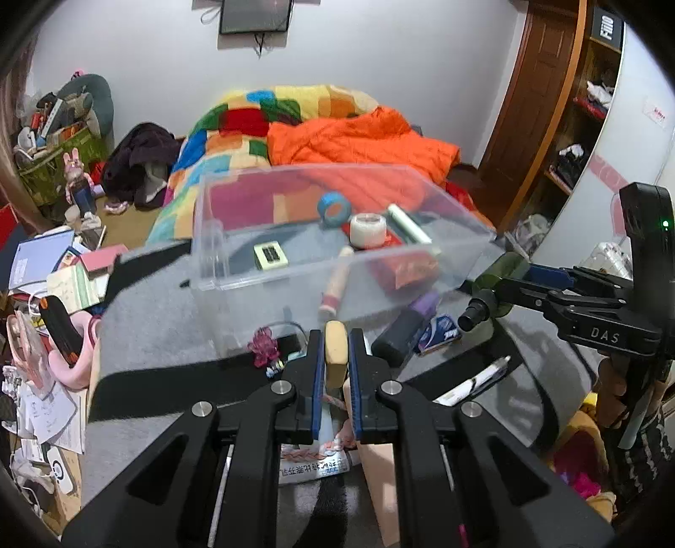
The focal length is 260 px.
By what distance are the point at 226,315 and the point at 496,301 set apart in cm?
19.2

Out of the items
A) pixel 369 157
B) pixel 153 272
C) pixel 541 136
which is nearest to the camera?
pixel 153 272

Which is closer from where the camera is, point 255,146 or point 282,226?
point 282,226

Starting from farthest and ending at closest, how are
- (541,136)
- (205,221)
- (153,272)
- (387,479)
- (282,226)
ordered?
(541,136)
(282,226)
(153,272)
(205,221)
(387,479)

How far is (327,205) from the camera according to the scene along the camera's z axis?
289 millimetres

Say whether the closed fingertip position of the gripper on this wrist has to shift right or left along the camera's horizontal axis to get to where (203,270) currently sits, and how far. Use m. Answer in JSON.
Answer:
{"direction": "left", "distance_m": 0.079}

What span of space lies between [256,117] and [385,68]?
49.99 inches

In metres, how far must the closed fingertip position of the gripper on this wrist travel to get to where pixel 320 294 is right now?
0.05

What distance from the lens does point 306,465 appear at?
11.6cm

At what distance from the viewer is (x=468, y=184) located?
2.05 m

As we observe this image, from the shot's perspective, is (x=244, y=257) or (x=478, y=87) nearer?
(x=244, y=257)

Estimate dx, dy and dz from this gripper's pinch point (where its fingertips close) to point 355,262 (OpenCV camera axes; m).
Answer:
(0.011, -0.041, 0.029)

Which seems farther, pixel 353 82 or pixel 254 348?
pixel 353 82

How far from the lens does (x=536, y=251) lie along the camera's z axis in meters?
1.17

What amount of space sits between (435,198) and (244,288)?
0.24 meters

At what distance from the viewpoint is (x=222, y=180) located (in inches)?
9.14

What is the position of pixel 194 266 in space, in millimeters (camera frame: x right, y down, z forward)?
(-82, -3, 132)

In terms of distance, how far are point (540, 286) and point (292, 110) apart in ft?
2.82

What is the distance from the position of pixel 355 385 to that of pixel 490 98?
102.51 inches

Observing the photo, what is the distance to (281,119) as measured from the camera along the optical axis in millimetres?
708

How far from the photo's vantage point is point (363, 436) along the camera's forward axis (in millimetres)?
63

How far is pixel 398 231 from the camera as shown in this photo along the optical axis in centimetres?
32.5

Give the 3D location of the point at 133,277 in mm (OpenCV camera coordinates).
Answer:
(-211, 5, 207)

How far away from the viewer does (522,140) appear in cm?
153.8

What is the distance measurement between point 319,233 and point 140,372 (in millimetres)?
234

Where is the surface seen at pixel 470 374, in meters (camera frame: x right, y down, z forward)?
(0.110, 0.085, 0.185)

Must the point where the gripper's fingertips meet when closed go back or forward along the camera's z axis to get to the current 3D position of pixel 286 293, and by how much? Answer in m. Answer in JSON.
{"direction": "forward", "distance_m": 0.026}
